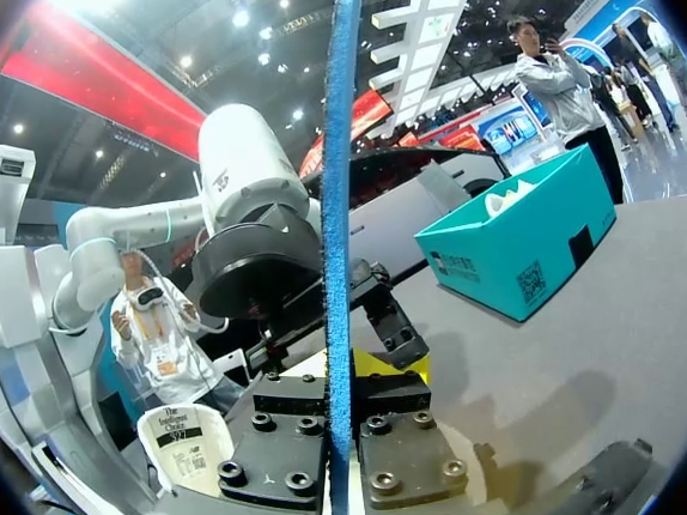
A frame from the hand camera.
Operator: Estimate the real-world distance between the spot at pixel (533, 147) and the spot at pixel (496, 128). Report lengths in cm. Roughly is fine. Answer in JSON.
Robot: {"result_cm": 121}
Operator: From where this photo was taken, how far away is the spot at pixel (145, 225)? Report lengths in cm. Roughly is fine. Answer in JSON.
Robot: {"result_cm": 44}
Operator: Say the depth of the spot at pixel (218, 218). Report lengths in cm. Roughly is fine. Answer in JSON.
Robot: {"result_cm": 20}
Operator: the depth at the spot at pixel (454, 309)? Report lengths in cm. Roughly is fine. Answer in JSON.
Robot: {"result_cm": 43}
